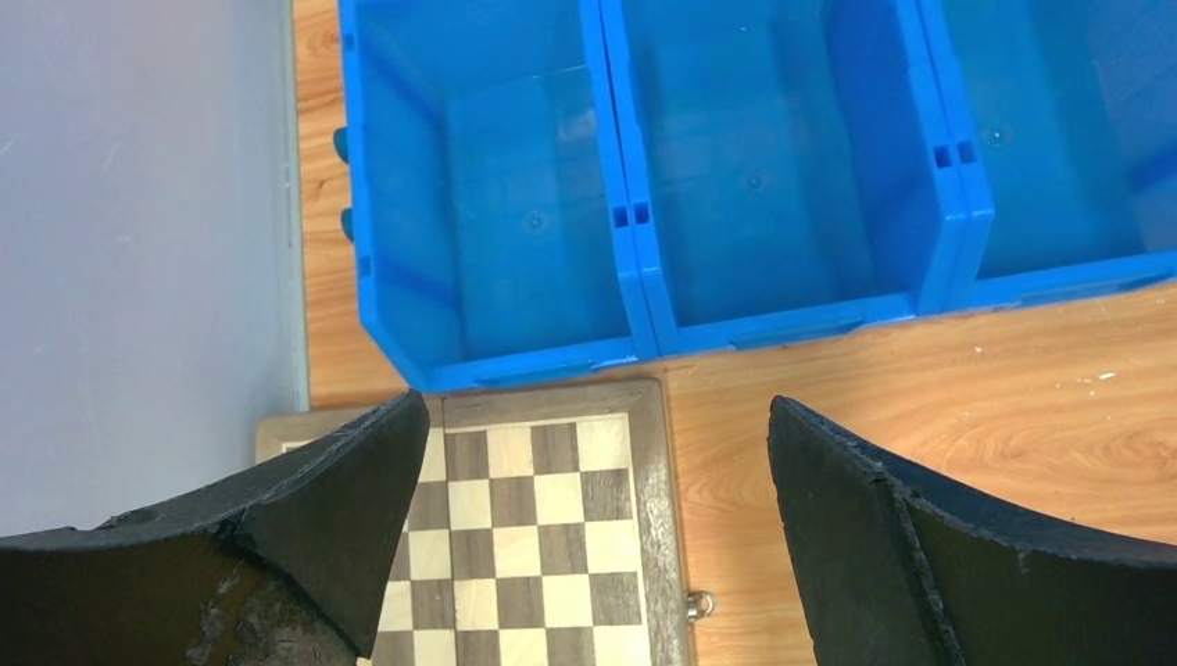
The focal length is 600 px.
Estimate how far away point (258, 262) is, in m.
0.46
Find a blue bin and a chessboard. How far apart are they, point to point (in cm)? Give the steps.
Blue bin: at (504, 301), depth ≈ 42.4 cm
Chessboard: at (537, 575), depth ≈ 37.0 cm
Difference in the image plane ≈ 17.4 cm
Depth difference = 42.4 - 37.0 = 5.4 cm
Straight-line distance = √(difference in the image plane² + depth difference²) = √(17.4² + 5.4²) = 18.2 cm
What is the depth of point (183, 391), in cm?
38.2
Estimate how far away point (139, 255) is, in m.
0.37
